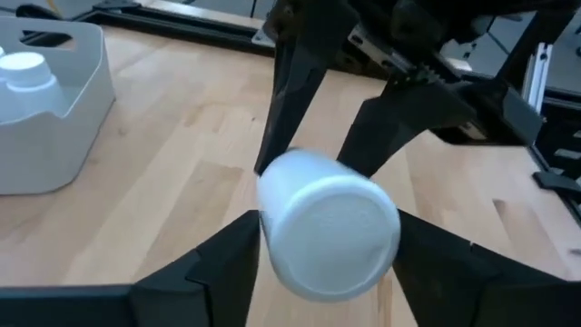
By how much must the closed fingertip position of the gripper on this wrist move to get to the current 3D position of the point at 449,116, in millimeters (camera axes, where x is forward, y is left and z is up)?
(21, -60, 41)

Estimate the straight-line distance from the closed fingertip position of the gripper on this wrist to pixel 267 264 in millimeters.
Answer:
148

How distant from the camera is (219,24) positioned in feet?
1.81

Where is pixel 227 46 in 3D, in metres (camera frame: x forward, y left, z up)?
(0.517, 0.116, 0.212)

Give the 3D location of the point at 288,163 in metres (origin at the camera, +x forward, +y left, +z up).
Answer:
(0.111, 0.002, 0.001)

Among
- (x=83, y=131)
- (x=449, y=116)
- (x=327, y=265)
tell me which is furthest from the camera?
(x=83, y=131)

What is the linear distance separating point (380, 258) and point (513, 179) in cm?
37.5

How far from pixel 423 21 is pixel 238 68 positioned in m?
0.39

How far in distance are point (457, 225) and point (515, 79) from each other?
33.7cm

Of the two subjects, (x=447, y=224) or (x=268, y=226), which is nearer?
(x=268, y=226)

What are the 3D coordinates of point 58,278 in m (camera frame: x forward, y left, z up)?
(0.211, 0.170, -0.081)

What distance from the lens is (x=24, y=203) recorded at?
25.0cm

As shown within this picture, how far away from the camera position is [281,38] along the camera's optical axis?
146mm

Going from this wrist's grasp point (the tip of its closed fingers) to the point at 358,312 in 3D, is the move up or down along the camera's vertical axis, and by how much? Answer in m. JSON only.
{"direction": "down", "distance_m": 0.093}

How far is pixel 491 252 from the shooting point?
0.07 meters

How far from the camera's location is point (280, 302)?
0.724ft

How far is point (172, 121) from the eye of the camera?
35.7cm

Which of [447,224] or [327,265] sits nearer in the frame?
[327,265]

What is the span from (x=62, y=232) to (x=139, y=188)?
0.221 ft

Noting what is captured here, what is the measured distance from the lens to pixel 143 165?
0.30 metres

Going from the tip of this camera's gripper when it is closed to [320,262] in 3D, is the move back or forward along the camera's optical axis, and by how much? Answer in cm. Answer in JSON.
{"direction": "back", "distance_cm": 2.5}

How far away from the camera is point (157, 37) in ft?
1.69

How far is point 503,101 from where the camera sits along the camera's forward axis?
5.28 inches

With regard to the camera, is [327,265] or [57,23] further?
[57,23]

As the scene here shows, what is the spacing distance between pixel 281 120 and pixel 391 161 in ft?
0.88

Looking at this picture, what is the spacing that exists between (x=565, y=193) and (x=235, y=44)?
52.5cm

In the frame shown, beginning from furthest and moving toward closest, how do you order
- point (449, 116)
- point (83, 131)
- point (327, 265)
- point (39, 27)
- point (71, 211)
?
point (39, 27) → point (83, 131) → point (71, 211) → point (449, 116) → point (327, 265)
